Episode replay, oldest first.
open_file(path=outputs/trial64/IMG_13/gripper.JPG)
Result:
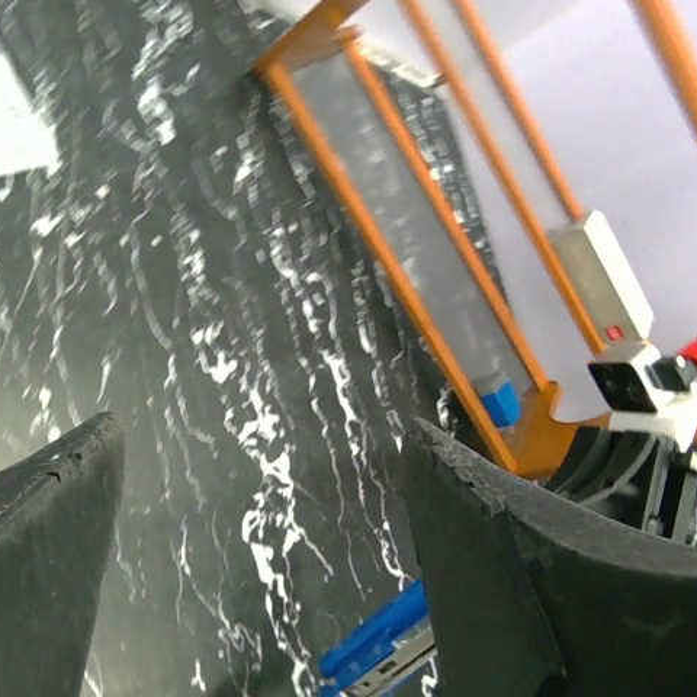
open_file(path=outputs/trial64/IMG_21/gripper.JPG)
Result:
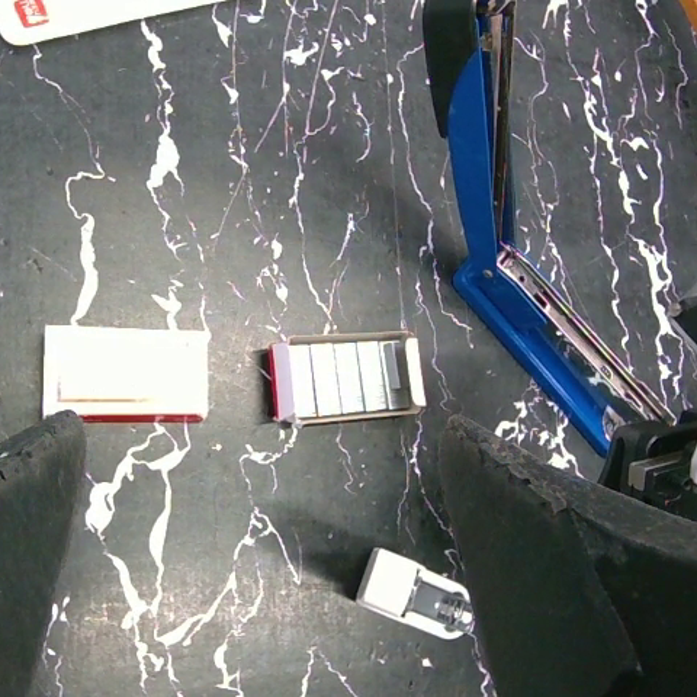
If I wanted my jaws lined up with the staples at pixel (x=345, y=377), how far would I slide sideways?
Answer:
3.9 cm to the right.
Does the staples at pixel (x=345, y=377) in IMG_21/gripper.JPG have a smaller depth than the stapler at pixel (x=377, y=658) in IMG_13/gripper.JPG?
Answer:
Yes.
